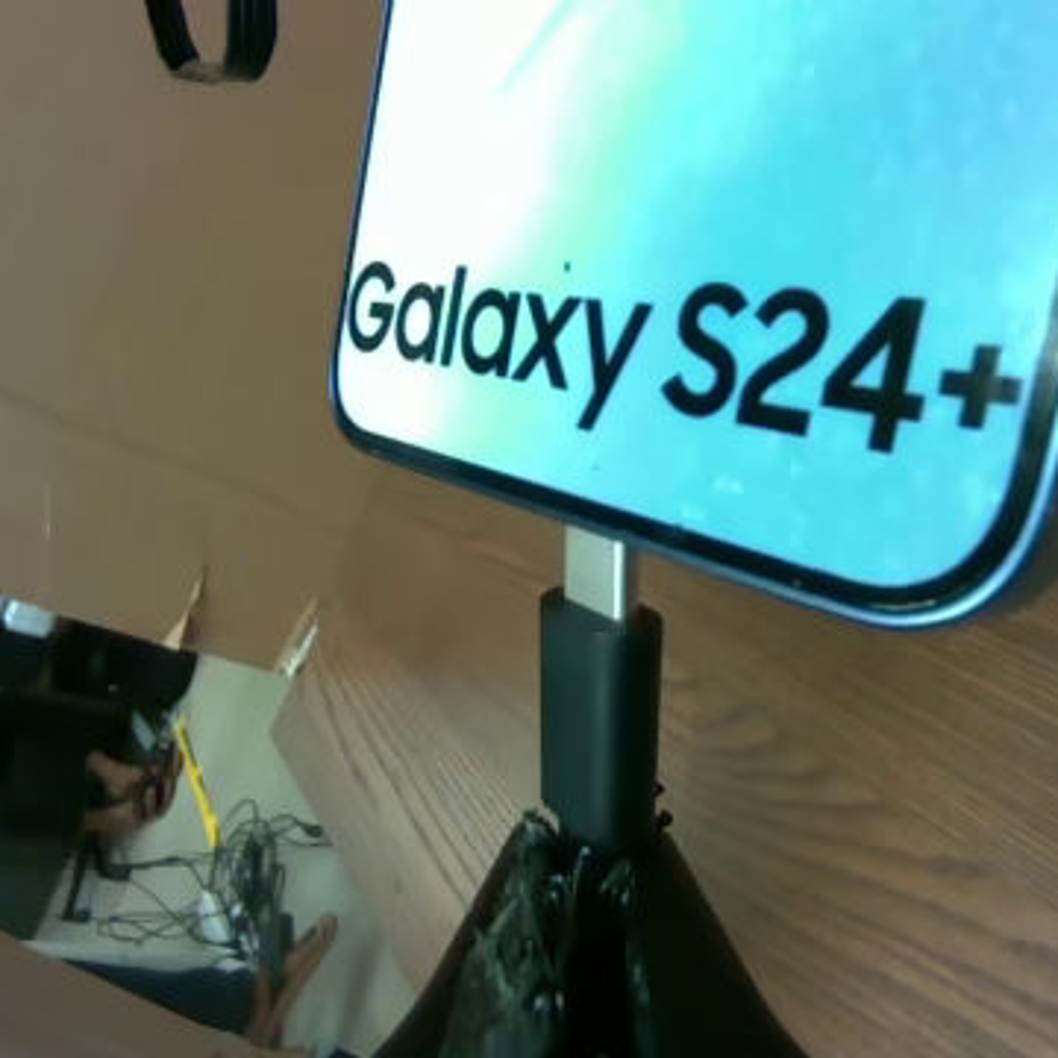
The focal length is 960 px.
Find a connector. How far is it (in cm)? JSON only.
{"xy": [601, 706], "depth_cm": 8.4}
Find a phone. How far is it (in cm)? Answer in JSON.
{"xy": [774, 239], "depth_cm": 6.2}
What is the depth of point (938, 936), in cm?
36.4
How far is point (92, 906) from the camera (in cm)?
321.2
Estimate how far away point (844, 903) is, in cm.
39.7
